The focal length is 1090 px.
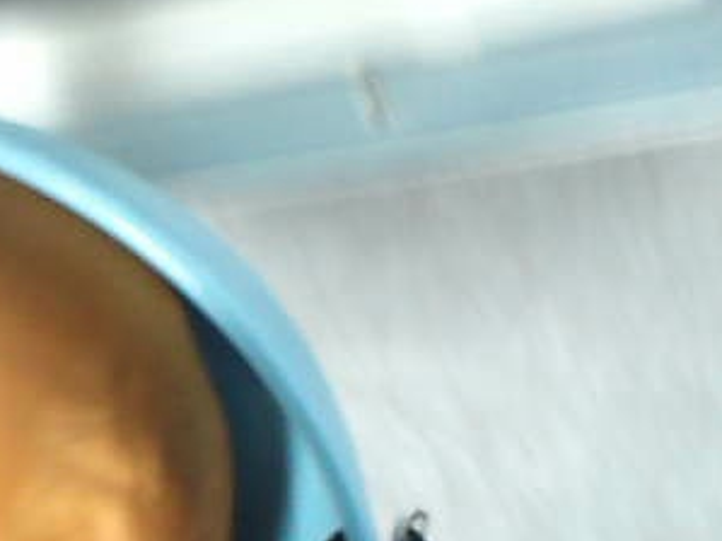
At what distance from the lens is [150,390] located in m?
0.130

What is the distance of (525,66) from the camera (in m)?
0.256

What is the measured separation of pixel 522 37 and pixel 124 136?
0.339 ft

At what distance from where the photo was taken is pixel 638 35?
249 mm

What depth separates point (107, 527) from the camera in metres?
0.123

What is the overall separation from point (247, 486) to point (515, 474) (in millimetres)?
134

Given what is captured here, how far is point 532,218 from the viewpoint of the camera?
0.262 m

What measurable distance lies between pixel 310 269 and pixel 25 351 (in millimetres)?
157

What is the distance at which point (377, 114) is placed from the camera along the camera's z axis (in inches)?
10.48

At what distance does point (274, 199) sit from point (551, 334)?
7.7cm

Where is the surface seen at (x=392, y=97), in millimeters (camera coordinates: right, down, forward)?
(8, -41, 265)

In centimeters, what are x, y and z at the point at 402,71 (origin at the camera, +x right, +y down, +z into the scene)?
(1.0, -4.7, 26.3)

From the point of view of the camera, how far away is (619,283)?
0.259 meters

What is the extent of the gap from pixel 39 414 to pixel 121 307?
16mm

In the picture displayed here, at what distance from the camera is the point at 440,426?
27.5cm

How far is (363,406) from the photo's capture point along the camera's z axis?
0.918ft

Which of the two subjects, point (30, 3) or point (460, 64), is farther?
point (30, 3)

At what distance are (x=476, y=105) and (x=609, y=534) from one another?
0.112m

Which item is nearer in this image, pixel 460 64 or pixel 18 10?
pixel 460 64

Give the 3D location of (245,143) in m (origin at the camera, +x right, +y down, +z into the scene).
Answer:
(-0.029, -0.032, 0.275)

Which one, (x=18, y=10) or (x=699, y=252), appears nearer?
(x=699, y=252)
